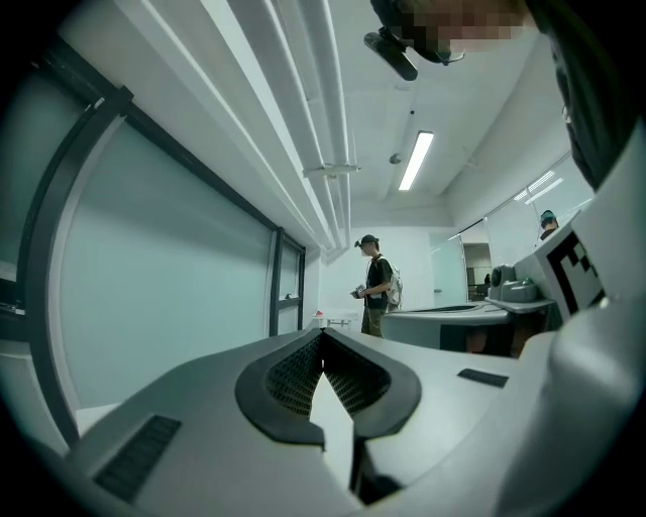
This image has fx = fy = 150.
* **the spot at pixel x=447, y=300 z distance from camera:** 2.75 metres
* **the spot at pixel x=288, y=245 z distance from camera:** 2.08 metres
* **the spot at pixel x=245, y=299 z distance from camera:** 1.23 metres
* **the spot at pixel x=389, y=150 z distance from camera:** 2.13 metres
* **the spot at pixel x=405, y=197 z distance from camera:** 3.41 metres
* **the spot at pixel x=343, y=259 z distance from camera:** 3.44 metres
